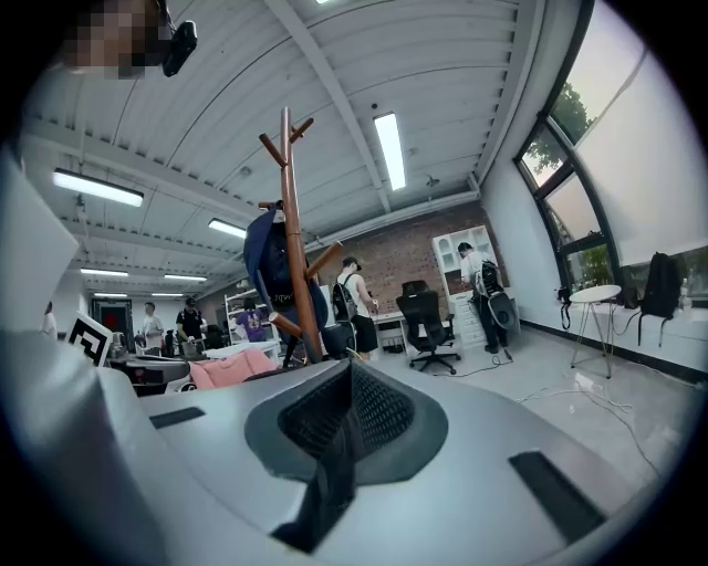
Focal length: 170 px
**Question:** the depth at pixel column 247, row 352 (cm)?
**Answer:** 120.5cm.

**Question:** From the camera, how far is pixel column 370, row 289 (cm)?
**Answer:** 339.6cm.

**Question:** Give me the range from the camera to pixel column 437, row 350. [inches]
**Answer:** 88.2in.

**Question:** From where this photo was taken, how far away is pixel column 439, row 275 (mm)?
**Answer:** 2947mm.

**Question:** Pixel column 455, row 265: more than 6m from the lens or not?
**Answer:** No.

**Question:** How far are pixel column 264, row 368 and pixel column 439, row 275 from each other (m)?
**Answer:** 3.045m.

